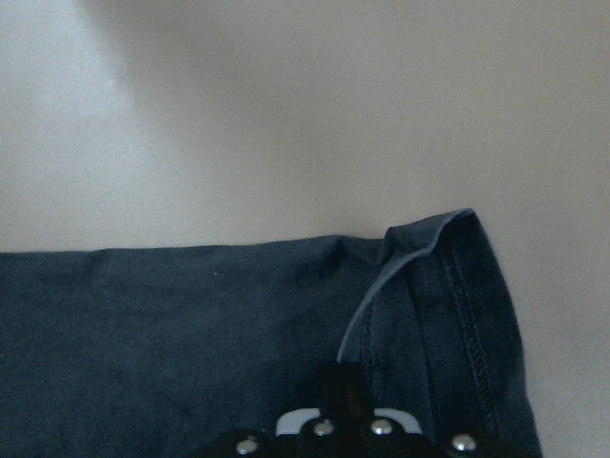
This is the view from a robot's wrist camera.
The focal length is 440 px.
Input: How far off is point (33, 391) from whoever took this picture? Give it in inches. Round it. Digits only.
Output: 7
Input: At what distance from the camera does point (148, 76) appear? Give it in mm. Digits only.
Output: 259
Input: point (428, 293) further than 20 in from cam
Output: Nope.
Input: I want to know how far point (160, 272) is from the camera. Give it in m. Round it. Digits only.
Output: 0.20
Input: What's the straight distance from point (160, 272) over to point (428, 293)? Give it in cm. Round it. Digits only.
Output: 12
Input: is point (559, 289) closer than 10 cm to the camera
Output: Nope.
